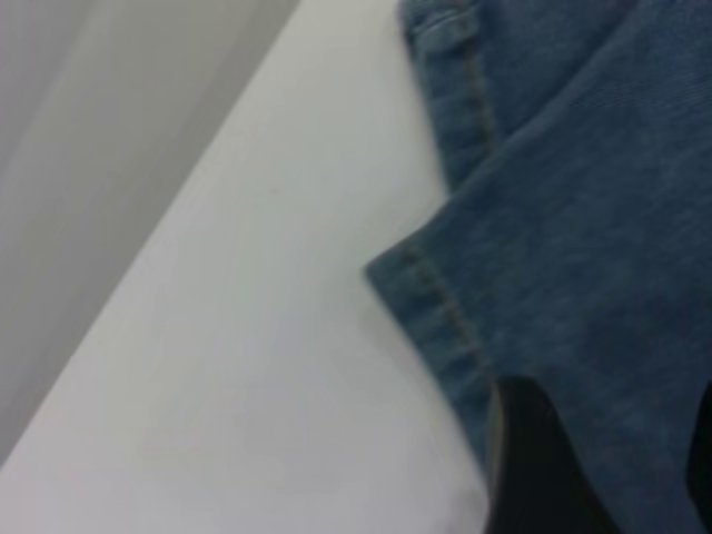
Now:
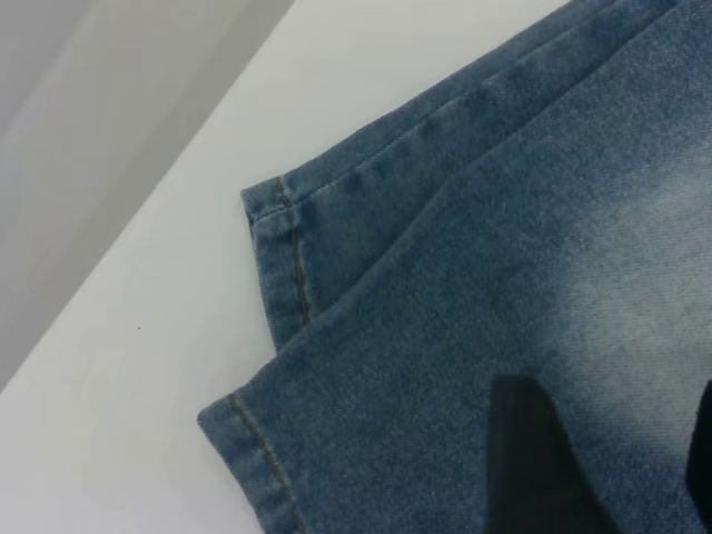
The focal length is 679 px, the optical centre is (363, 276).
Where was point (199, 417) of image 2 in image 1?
[365, 272]
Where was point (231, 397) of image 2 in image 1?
[404, 244]
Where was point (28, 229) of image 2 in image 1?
[149, 88]
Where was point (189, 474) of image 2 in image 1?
[360, 337]
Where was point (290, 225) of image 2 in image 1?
[465, 34]
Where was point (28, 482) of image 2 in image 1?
[174, 360]
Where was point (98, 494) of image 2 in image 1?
[255, 367]
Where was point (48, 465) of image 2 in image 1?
[195, 340]
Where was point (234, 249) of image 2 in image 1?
[393, 74]
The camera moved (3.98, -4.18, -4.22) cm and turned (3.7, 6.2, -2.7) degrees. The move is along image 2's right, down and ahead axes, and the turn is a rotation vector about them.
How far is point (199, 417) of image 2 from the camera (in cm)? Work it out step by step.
In image 1: (365, 272)
Lens distortion: small
Without the rotation = (365, 272) rotated by (-3.7, -6.2, 2.7) degrees = (290, 314)
Disparity in y = 314 - 417 = -103 px
Pixels from centre = 314 - 276 = 38 px
Depth = (focal length * move down - pixels from centre * move ahead) / disparity = (679 * (-4.18) - 38 * (-4.22)) / (-103) = (-2838.22 - (-160.36)) / (-103) = -2677.86 / (-103) = 26.0 cm
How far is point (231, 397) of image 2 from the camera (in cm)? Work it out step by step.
In image 1: (404, 244)
Lens distortion: small
Without the rotation = (404, 244) rotated by (-3.7, -6.2, 2.7) degrees = (331, 288)
Disparity in y = 288 - 397 = -109 px
Pixels from centre = 288 - 276 = 12 px
Depth = (focal length * move down - pixels from centre * move ahead) / disparity = (679 * (-4.18) - 12 * (-4.22)) / (-109) = (-2838.22 - (-50.64)) / (-109) = -2787.58 / (-109) = 25.6 cm
